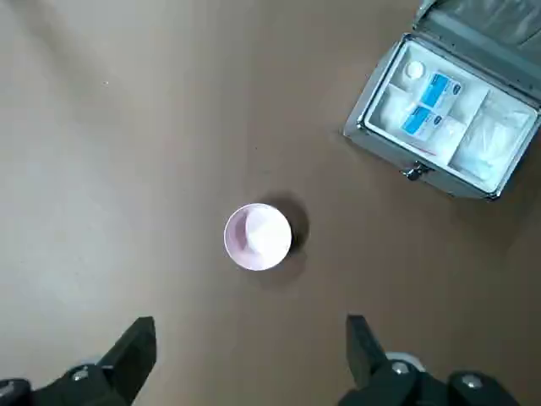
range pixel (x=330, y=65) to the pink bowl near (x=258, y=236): 34.0 centimeters
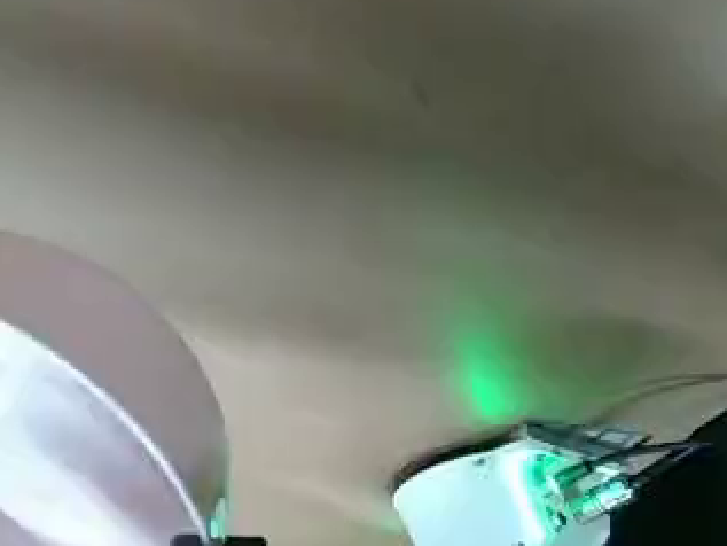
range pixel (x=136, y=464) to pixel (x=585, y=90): 35.1 centimeters
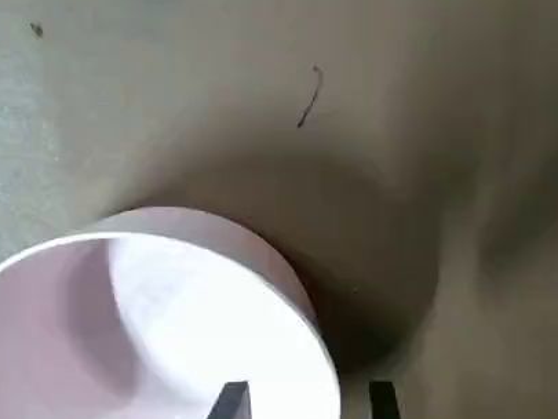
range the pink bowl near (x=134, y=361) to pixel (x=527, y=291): 15.3 centimeters
